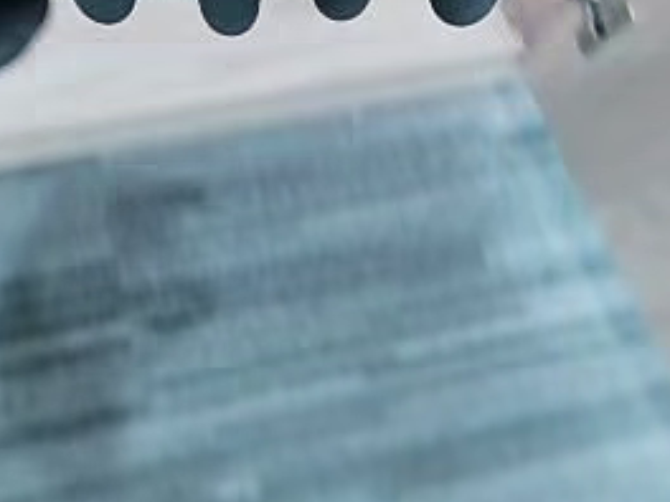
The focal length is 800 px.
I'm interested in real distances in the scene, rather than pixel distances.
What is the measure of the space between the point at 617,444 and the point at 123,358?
0.377m

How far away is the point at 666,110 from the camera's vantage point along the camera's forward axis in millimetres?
545

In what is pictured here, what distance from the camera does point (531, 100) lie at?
27.54 inches

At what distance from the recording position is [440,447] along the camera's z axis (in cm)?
62.4

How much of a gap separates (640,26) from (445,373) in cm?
27.6

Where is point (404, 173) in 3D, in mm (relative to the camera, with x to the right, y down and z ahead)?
(54, -63, 661)

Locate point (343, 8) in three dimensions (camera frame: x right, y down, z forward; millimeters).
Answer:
(2, -60, 199)

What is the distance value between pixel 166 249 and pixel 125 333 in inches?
2.77

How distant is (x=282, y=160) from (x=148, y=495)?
0.272 metres

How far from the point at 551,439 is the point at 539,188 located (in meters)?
0.195

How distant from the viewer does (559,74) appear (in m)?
0.615

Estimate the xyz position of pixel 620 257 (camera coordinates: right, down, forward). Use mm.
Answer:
(209, 3, 649)

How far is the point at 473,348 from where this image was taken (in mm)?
645

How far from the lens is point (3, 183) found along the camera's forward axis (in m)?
0.578

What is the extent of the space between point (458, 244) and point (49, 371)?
33.0 centimetres

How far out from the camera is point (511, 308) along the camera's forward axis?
659mm

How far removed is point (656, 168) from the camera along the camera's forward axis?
1.895 ft

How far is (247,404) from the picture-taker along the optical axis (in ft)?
1.950
